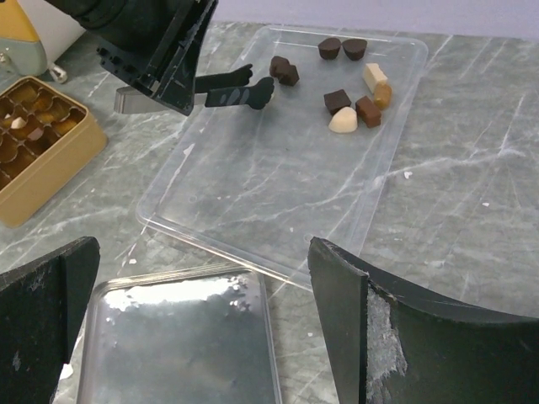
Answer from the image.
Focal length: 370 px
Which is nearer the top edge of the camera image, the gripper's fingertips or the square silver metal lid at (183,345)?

The gripper's fingertips are nearer the top of the camera image than the square silver metal lid at (183,345).

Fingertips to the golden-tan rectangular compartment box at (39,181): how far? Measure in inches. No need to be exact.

roughly 15 in

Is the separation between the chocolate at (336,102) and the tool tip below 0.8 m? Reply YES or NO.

YES

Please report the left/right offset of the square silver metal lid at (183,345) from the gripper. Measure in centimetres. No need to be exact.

Roughly 3 cm to the left.

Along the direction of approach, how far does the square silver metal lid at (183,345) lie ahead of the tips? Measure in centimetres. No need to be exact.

The square silver metal lid at (183,345) is 4 cm ahead.

